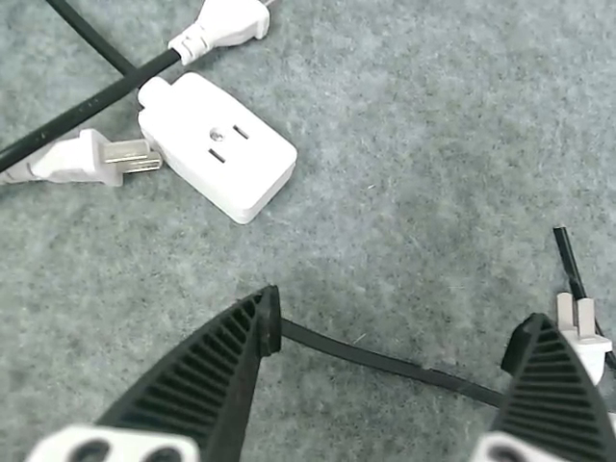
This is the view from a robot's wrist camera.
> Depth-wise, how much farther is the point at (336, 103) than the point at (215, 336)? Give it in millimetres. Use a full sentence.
With the point at (215, 336) set to zero depth, the point at (336, 103) sits at 81 millimeters.
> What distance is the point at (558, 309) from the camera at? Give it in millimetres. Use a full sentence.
Seen from the camera, the point at (558, 309) lies at a depth of 184 millimeters.
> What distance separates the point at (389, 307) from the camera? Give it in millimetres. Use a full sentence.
The estimated depth of the point at (389, 307) from the camera is 171 millimeters.
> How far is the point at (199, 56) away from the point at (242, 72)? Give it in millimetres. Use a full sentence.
The actual distance between the point at (199, 56) and the point at (242, 72) is close to 18 millimeters.
